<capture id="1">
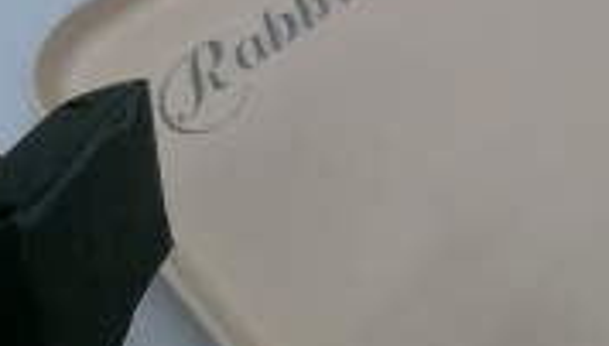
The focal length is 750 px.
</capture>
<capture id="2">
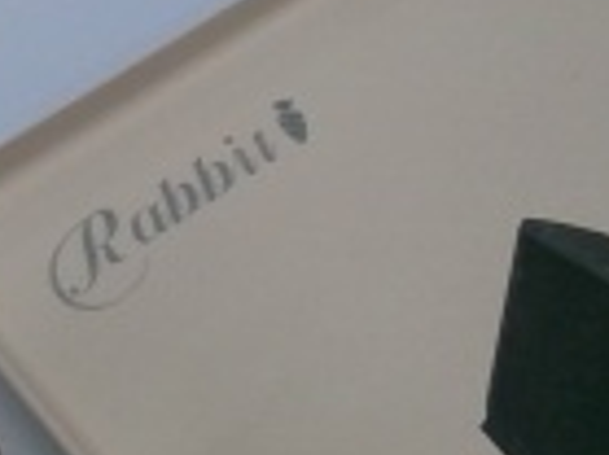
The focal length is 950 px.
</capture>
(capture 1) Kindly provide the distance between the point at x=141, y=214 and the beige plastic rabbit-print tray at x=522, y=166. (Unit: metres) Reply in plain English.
Roughly 0.131 m.
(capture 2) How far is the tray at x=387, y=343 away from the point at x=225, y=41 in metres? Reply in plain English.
It comes to 0.131 m.
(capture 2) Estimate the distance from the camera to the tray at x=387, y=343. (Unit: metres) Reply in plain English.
It's roughly 0.262 m from the lens.
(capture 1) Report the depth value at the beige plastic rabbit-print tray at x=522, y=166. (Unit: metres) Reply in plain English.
Estimated at 0.205 m.
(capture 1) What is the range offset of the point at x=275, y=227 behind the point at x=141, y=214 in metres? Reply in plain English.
The point at x=275, y=227 sits 0.104 m further back.
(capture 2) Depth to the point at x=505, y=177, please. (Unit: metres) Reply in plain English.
It's roughly 0.300 m from the lens.
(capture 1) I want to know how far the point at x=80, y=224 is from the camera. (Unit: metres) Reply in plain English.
0.086 m, roughly.
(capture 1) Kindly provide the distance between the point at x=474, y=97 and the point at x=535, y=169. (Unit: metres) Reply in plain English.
0.030 m or so.
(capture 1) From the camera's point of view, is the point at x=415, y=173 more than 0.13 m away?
Yes.
